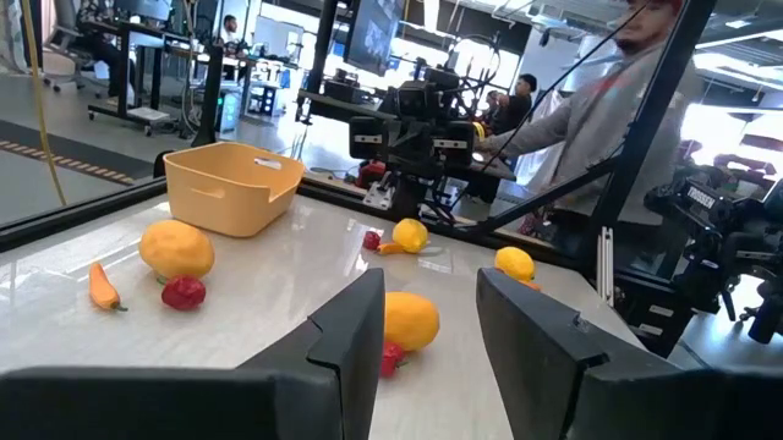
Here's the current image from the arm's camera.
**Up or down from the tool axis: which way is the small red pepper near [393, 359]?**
down

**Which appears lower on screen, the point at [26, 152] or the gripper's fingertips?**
the gripper's fingertips

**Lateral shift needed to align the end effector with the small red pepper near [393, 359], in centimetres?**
1.2 cm to the left

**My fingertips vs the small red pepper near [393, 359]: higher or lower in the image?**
higher

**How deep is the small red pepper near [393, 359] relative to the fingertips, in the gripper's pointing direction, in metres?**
0.194 m

